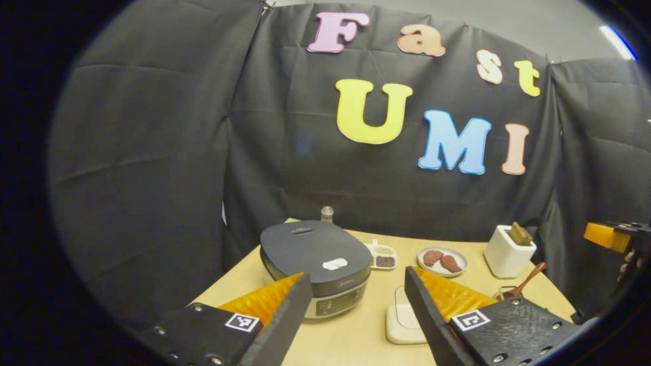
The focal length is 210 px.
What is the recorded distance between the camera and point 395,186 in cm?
101.1

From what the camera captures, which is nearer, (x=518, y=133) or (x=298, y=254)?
(x=298, y=254)

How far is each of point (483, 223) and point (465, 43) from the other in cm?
124.0

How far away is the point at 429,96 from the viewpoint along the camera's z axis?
0.878m

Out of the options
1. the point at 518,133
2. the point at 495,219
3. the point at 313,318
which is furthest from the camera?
the point at 495,219

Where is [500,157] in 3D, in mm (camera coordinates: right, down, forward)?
(959, -148, 842)

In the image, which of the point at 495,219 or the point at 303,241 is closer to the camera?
the point at 303,241

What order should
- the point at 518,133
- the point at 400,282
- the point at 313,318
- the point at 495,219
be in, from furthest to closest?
the point at 495,219 > the point at 518,133 > the point at 400,282 > the point at 313,318

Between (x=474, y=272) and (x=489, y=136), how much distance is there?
803mm

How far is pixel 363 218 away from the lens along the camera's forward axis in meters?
1.085

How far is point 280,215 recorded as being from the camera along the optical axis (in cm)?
120.4

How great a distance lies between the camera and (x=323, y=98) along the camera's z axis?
39.11 inches

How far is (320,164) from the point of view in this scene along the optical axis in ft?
3.494

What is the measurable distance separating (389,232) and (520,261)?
0.716 meters

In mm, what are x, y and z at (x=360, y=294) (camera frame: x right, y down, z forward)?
(82, 344, 483)

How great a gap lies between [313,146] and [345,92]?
0.359 m

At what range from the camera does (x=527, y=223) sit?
0.828 m

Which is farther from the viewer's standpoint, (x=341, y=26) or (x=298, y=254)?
(x=341, y=26)

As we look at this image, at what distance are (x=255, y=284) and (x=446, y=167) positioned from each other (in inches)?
40.74

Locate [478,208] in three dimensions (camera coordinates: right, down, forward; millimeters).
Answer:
(855, 181, 939)

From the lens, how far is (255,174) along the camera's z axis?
114.0 cm

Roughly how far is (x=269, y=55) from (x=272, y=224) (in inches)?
44.42

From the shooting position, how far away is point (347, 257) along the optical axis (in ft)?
1.603
